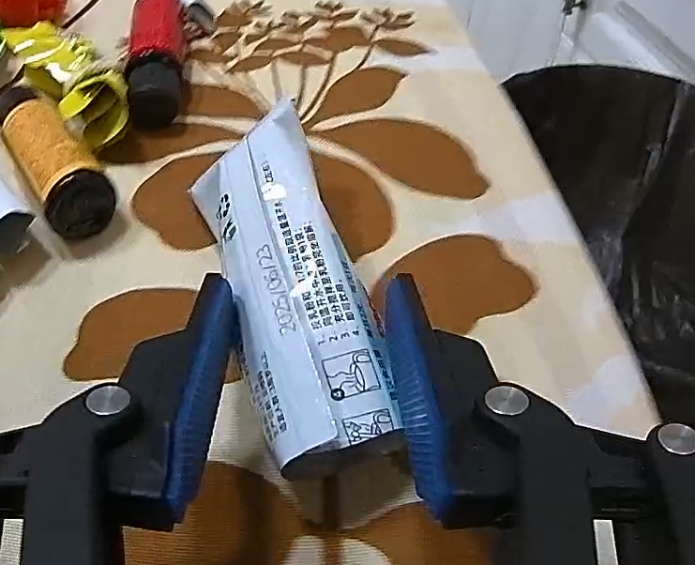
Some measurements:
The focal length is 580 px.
1. What's the camera depth reading for pixel column 612, row 59 in cm?
59.0 centimetres
2. farther from camera: pixel column 539, row 77 than pixel column 228, row 525? (Y/N)
Y
3. Not the pixel distance, the real one: how far is pixel column 43, row 336 from pixel column 228, row 525 in cm?
7.1 centimetres
